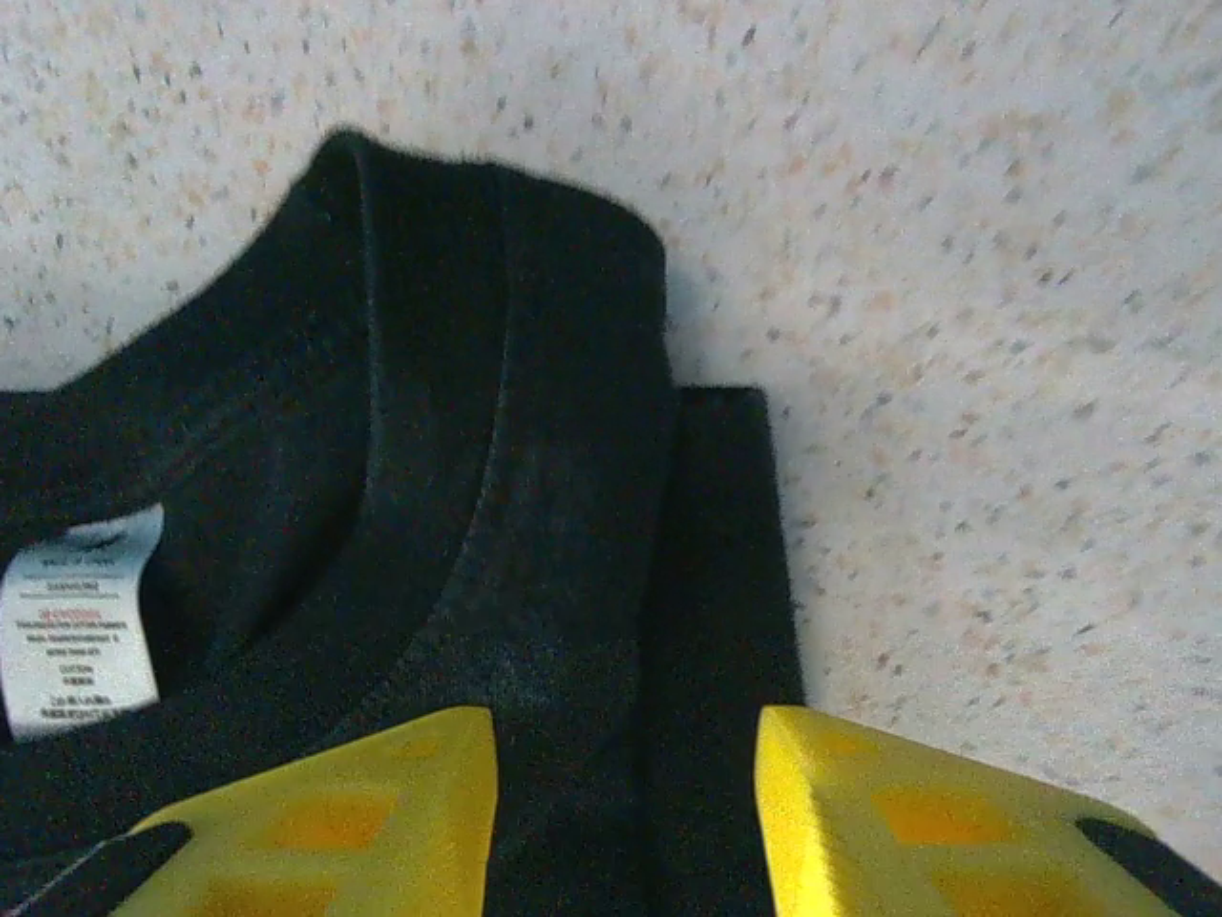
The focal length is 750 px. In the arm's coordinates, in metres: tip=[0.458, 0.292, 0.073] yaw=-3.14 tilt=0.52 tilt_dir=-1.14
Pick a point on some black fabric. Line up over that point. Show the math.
Black fabric: pixel (718, 648)
Spot straight below the gripper: (676, 663)
Offset right in the picture ≈ 0.007 m
Offset up in the picture ≈ 0.003 m
Picture right, in the arm's axes = (cos(yaw), sin(yaw)) = (cos(-3.14), sin(-3.14)) = (-1.000, -0.002)
Picture up, in the arm's axes = (-sin(yaw), cos(yaw)) = (0.002, -1.000)
Move = offset right × picture right + offset up × picture up = 0.007 × (-1.000, -0.002) + 0.003 × (0.002, -1.000) = (-0.007, -0.003) m
New position = tip + move = (0.458, 0.292) + (-0.007, -0.003) = (0.451, 0.289) m
Distance to move = √((-0.007)² + (-0.003)²) = 0.008 m
Lined up before moving (within 0.02 m)? 0.008 < 0.02, so yes
